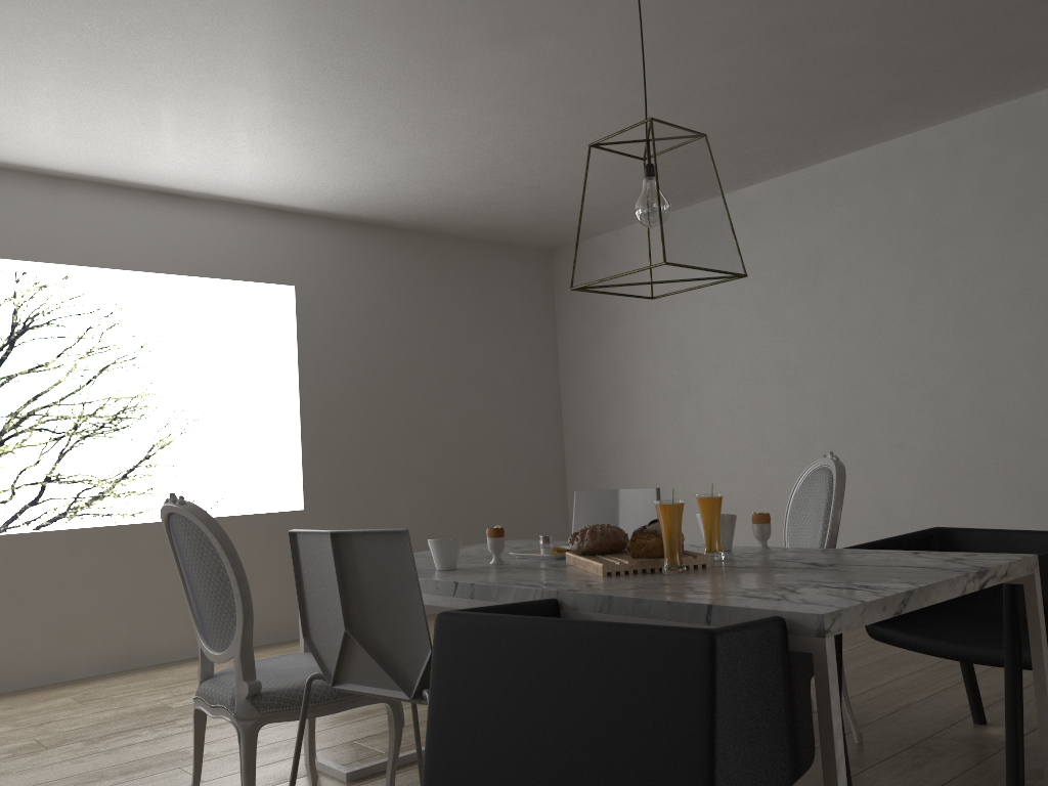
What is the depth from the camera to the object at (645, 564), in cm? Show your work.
Edge pixels: (567, 564), (708, 564)
Real size across the line of sight ≈ 35.1 cm
Size in pixels = 708 − 567 = 141 px
Focal length ≈ 910 px
Depth = focal length × real size / size in pixels = 910 × 35.1 / 141 = 226.5 cm
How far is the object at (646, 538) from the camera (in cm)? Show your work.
Edge pixels: (652, 519), (652, 558)
Real size across the line of sight ≈ 9.2 cm
Size in pixels = 558 − 519 = 39 px
Depth = focal length × real size / size in pixels = 910 × 9.2 / 39 = 214.7 cm
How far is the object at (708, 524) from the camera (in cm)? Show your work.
Edge pixels: (710, 490), (712, 557)
Real size across the line of sight ≈ 16.8 cm
Size in pixels = √((712 − 710)² + (557 − 490)²) = 67 px
Depth = focal length × real size / size in pixels = 910 × 16.8 / 67 = 228.2 cm
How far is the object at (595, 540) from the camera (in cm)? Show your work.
Edge pixels: (568, 541), (628, 536)
Real size across the line of sight ≈ 15.6 cm
Size in pixels = √((628 − 568)² + (541 − 536)²) = 60 px
Depth = focal length × real size / size in pixels = 910 × 15.6 / 60 = 236.6 cm
